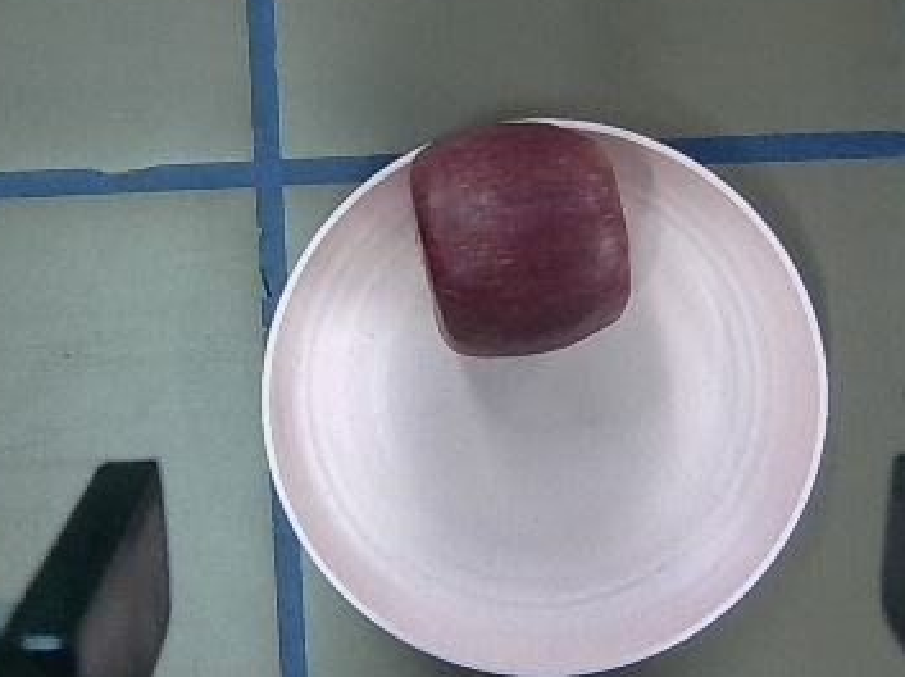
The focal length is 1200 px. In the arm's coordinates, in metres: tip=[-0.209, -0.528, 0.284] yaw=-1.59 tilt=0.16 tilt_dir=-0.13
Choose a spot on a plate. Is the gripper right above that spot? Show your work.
Plate: pixel (549, 514)
Going straight down, the gripper lands at: (478, 297)
Error right in the picture ≈ 0.028 m
Error up in the picture ≈ -0.090 m
Picture right, in the arm's axes = (cos(yaw), sin(yaw)) = (cos(-1.59), sin(-1.59)) = (-0.019, -1.000)
Picture up, in the arm's axes = (-sin(yaw), cos(yaw)) = (1.000, -0.019)
Move = error right × picture right + error up × picture up = 0.028 × (-0.019, -1.000) + (-0.090) × (1.000, -0.019) = (-0.091, -0.026) m
Target = tip + move = (-0.209, -0.528) + (-0.091, -0.026) = (-0.300, -0.554) m
Distance to move = √((-0.091)² + (-0.026)²) = 0.095 m
Lined up (within 0.02 m)? 0.095 ≥ 0.02, so no
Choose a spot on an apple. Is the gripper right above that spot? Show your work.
Apple: pixel (521, 219)
Going straight down, the gripper lands at: (478, 297)
Error right in the picture ≈ 0.014 m
Error up in the picture ≈ 0.024 m
Picture right, in the arm's axes = (cos(yaw), sin(yaw)) = (cos(-1.59), sin(-1.59)) = (-0.019, -1.000)
Picture up, in the arm's axes = (-sin(yaw), cos(yaw)) = (1.000, -0.019)
Move = error right × picture right + error up × picture up = 0.014 × (-0.019, -1.000) + 0.024 × (1.000, -0.019) = (0.024, -0.014) m
Target = tip + move = (-0.209, -0.528) + (0.024, -0.014) = (-0.185, -0.542) m
Distance to move = √(0.024² + (-0.014)²) = 0.028 m
Lined up (within 0.02 m)? 0.028 ≥ 0.02, so no
